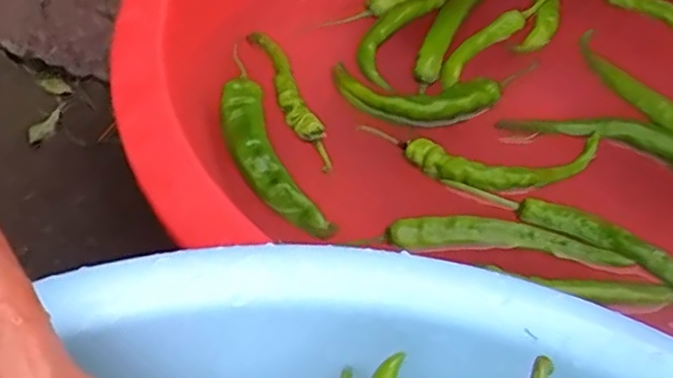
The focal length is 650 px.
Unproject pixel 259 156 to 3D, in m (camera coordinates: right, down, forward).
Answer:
(-0.056, -0.024, 0.473)

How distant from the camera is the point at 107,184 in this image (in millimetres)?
566

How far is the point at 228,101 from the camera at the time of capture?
1.663ft

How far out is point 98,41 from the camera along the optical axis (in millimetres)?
657

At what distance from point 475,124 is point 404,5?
14.1 cm

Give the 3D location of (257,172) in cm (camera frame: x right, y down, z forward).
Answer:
(-5.7, -1.2, 46.9)

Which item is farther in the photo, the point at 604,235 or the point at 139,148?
the point at 604,235

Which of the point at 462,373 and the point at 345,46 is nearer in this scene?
the point at 462,373

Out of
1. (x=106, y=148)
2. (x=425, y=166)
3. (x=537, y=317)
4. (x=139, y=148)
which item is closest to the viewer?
(x=537, y=317)

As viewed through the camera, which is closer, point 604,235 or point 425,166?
point 604,235

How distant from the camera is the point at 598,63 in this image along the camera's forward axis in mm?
587

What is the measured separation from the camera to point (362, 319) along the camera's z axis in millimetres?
269

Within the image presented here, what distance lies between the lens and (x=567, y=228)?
1.472 feet

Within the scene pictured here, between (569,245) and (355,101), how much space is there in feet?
0.668

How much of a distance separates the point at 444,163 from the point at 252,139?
0.144 m

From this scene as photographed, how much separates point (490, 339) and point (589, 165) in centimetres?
27.4

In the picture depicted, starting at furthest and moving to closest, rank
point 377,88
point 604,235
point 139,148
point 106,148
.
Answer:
point 106,148
point 377,88
point 604,235
point 139,148

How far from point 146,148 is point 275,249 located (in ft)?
0.537

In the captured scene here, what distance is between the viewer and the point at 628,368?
24.5cm

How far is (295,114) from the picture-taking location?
50.9 cm

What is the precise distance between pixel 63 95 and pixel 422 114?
351mm

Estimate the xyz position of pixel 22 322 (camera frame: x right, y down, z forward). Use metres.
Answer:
(-0.105, 0.045, 0.218)

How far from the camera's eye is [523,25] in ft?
1.923
